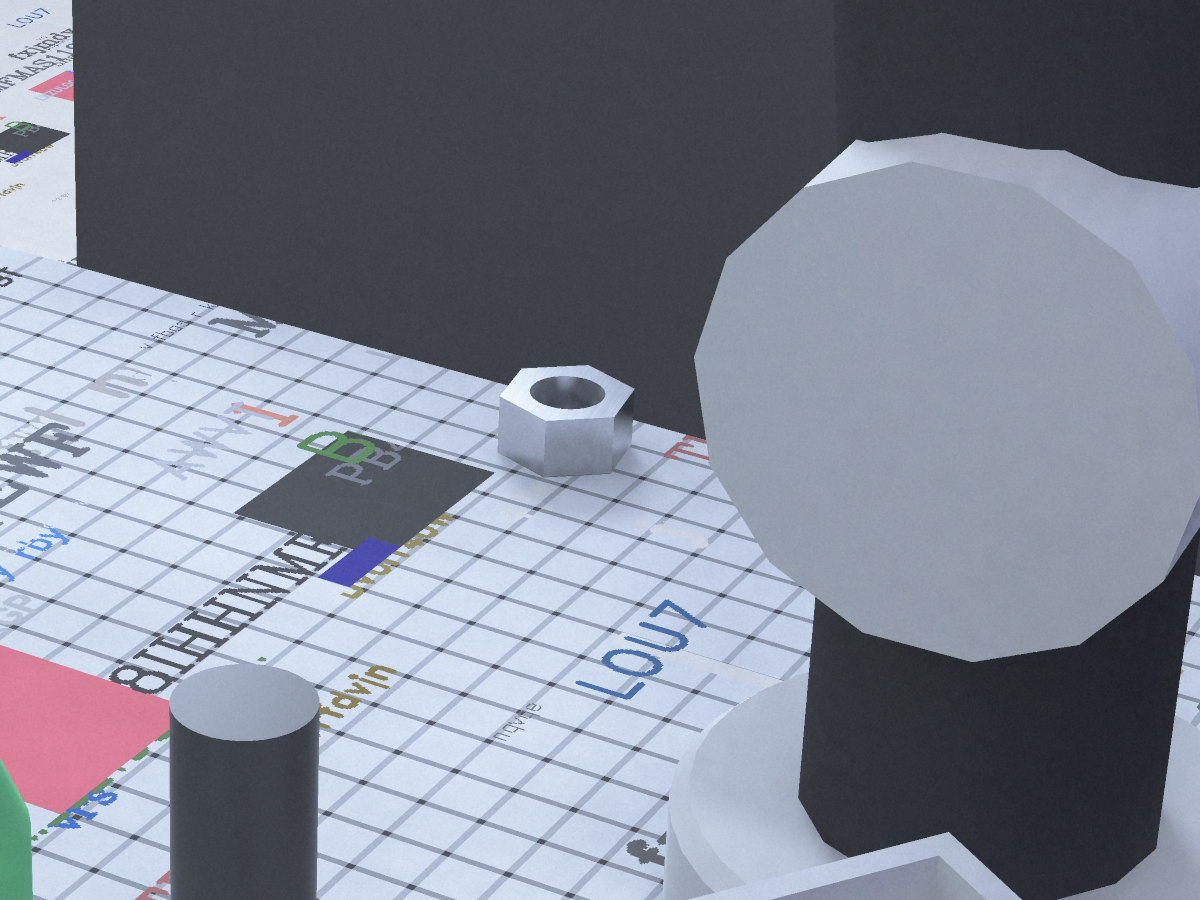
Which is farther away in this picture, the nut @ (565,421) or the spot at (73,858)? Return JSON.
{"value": "nut @ (565,421)"}
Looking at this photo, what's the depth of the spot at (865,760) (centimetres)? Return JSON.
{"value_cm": 72.9}
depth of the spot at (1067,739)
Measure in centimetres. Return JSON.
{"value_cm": 71.3}
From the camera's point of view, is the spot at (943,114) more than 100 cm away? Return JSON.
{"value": false}
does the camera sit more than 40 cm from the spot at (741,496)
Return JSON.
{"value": true}
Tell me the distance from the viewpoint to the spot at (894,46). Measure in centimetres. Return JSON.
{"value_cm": 66.4}
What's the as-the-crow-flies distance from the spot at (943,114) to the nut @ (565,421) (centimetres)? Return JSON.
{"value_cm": 30.9}
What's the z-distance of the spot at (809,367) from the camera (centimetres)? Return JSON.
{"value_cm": 67.5}
